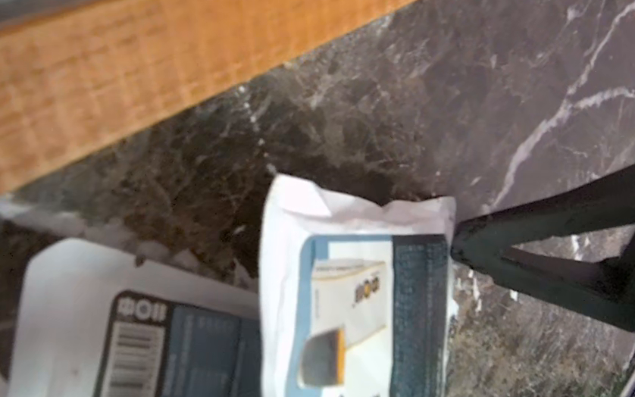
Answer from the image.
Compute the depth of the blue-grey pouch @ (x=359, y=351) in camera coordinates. around 133 millimetres
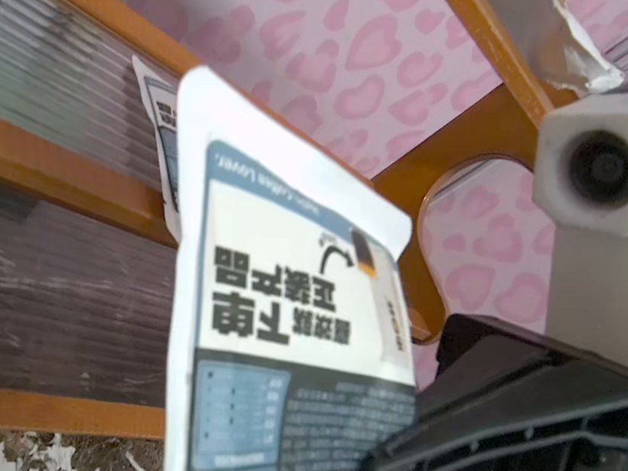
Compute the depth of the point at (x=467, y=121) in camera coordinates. around 455 millimetres
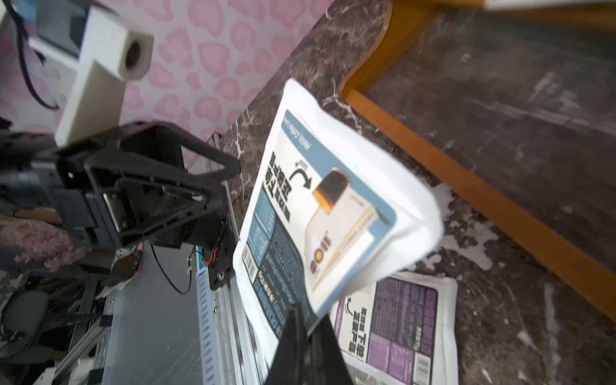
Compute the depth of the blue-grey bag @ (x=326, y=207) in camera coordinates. around 87 millimetres
